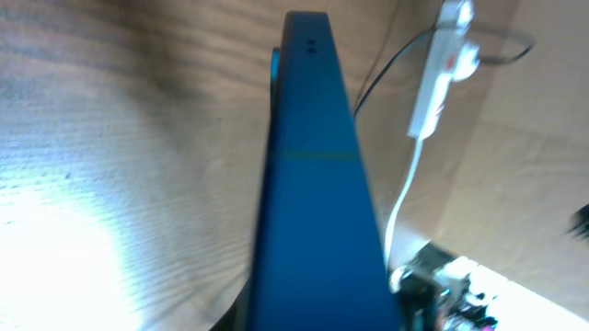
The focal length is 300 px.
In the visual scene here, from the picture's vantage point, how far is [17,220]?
0.535ft

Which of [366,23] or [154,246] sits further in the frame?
[366,23]

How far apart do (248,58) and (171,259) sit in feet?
0.58

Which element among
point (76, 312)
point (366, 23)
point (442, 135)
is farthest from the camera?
point (442, 135)

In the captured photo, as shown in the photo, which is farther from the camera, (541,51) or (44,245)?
(541,51)

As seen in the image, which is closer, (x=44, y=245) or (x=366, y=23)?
(x=44, y=245)

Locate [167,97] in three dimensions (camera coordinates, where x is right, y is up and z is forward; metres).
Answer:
(-0.086, 0.045, 0.199)

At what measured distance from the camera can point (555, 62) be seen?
66.4cm

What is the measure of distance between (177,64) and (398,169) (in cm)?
42.8

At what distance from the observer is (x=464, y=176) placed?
83.4 cm

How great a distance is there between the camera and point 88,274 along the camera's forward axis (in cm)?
20.2

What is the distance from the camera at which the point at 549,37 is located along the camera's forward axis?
662mm

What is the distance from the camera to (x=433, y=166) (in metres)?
0.67

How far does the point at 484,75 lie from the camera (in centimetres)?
71.3

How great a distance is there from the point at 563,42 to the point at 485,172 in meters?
0.33

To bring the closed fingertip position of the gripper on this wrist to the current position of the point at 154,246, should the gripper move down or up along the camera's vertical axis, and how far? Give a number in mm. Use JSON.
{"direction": "down", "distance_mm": 30}

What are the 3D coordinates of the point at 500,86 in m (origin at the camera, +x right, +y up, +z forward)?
(0.507, 0.197, 0.739)

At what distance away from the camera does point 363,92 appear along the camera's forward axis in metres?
0.36

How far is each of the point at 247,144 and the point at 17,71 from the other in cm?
15.2

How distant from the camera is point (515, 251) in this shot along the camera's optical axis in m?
0.79

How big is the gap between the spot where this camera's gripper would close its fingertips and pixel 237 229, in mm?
206

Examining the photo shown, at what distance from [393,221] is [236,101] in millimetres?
464

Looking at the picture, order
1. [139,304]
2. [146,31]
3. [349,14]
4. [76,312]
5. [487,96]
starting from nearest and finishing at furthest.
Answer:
[146,31]
[76,312]
[139,304]
[349,14]
[487,96]

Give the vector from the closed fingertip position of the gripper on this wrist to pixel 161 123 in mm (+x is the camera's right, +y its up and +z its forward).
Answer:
(-91, 62, 106)

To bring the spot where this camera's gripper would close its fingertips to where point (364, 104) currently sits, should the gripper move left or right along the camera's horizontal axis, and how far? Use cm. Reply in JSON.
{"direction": "right", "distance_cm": 8.6}

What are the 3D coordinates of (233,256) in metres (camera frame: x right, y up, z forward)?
(-0.064, -0.091, 0.301)

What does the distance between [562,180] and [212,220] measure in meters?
0.82
